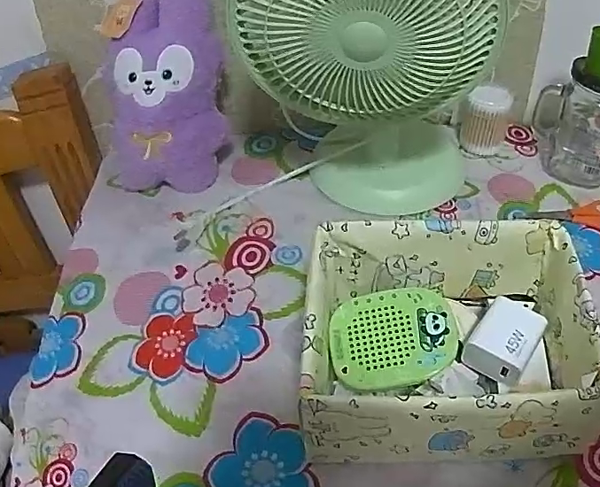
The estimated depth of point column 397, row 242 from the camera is 41.4cm.
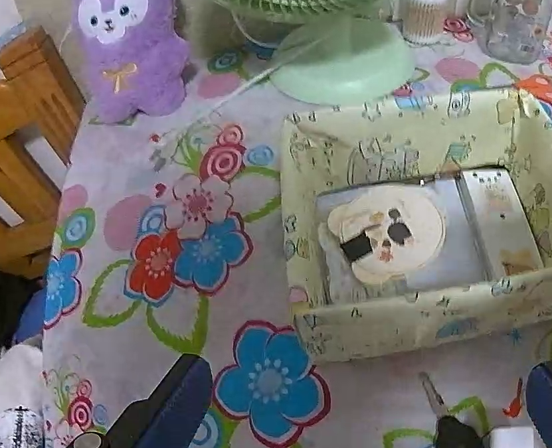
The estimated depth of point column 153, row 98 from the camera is 46.1cm.
